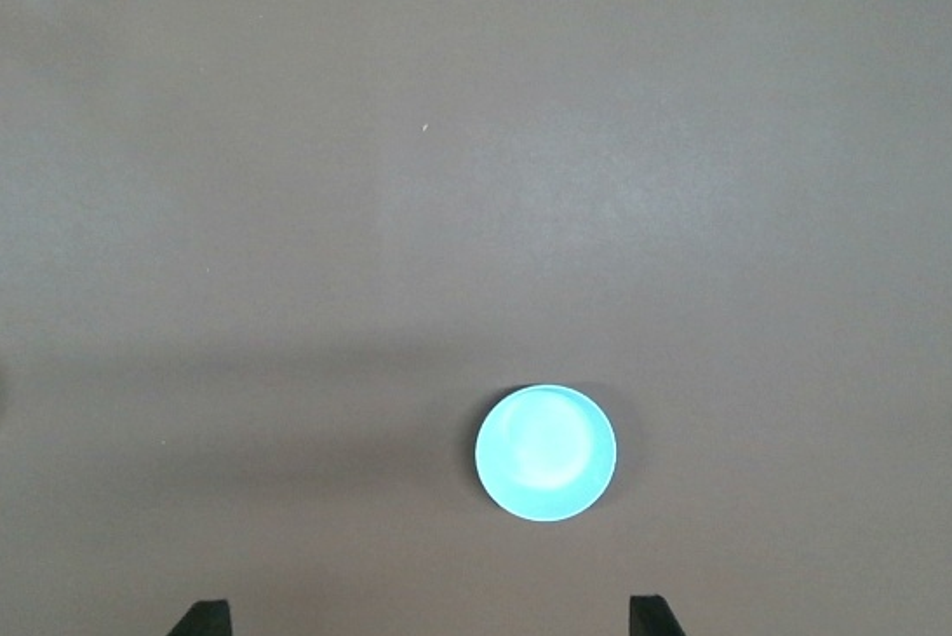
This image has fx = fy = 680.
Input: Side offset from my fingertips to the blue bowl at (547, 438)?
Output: Right by 78 mm
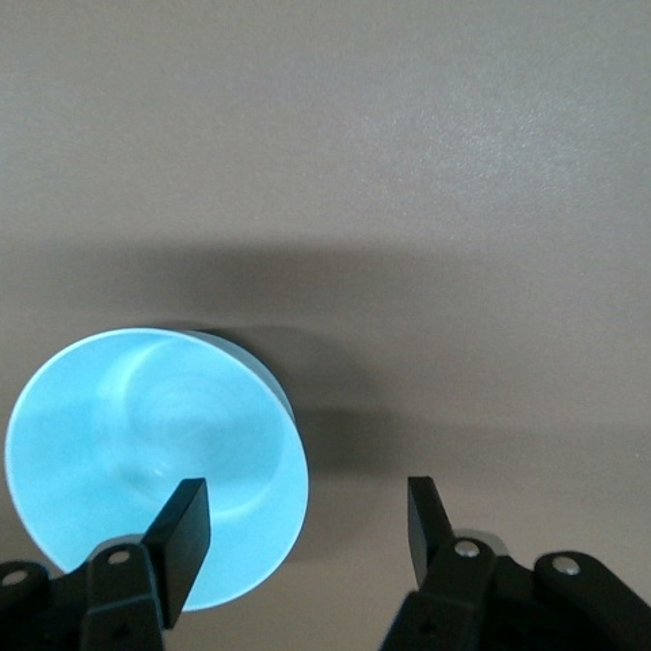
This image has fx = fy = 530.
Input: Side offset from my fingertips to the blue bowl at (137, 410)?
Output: Left by 80 mm
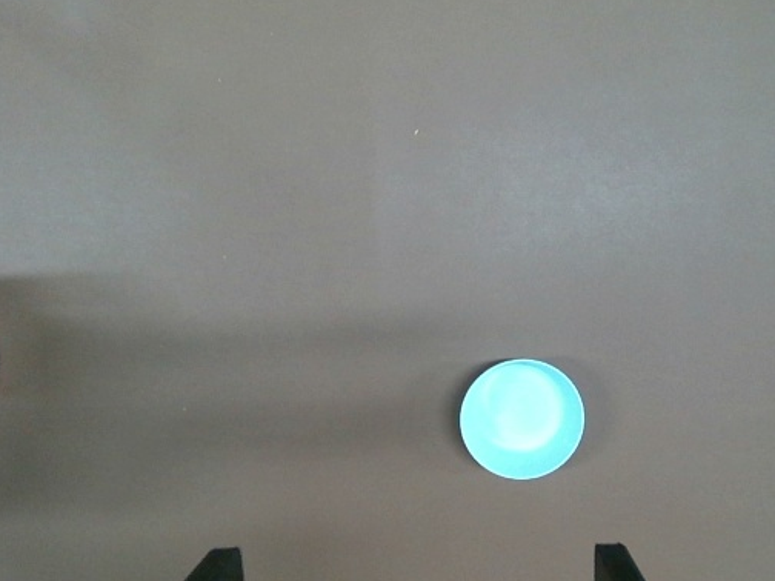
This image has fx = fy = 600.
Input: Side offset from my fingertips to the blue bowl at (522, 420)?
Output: Right by 79 mm
